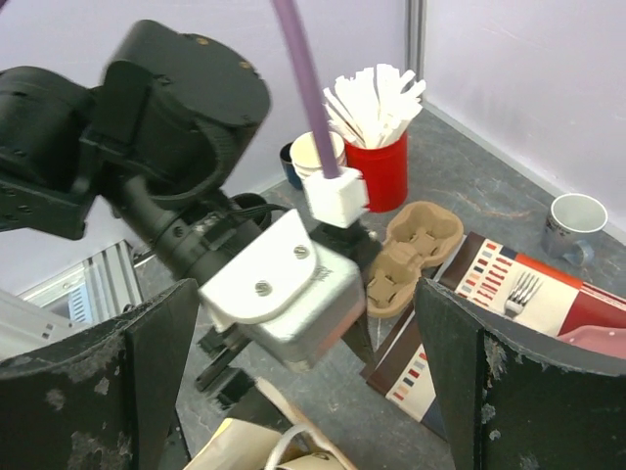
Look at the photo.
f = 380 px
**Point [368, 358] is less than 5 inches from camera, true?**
No.

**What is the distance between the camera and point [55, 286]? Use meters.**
Around 0.746 meters.

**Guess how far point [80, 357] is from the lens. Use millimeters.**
Around 78 millimeters.

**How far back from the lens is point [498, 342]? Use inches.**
3.4 inches.

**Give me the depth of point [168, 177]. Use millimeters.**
About 189 millimeters.

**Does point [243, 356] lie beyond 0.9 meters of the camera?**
No.

